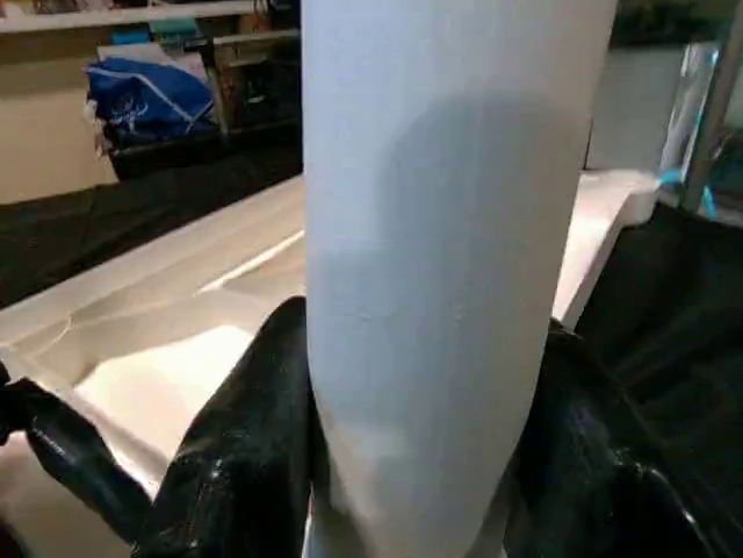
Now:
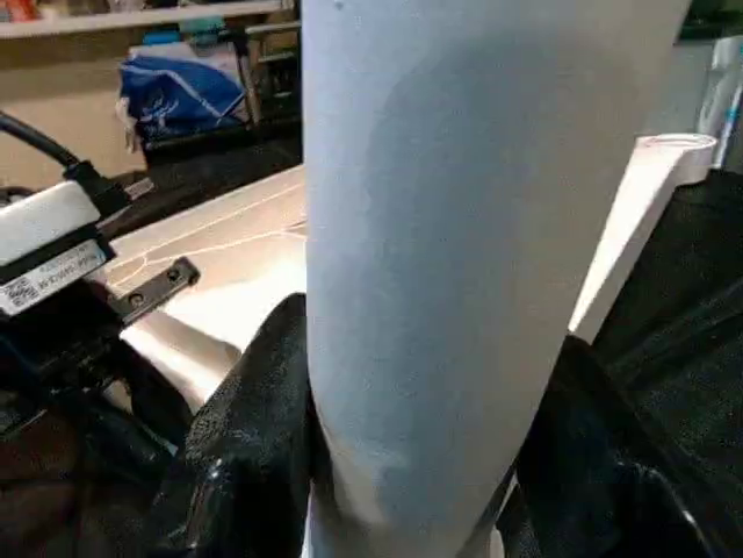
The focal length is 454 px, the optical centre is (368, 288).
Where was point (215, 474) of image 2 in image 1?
on the gripper
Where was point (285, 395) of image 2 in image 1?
on the gripper
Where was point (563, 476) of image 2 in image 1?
on the gripper
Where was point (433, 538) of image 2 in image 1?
out of view
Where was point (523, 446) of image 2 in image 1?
on the gripper
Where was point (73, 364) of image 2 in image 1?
out of view
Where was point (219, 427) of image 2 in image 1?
on the gripper
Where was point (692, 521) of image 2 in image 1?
on the gripper
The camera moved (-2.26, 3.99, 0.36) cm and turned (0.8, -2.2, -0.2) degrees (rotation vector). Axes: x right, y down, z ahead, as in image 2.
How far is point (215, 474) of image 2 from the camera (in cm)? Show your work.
Same point in image 1: it moves with the camera, so can't triangulate
Estimated depth ≈ 5.2 cm
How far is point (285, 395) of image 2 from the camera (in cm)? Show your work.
Same point in image 1: it moves with the camera, so can't triangulate
Estimated depth ≈ 6.3 cm
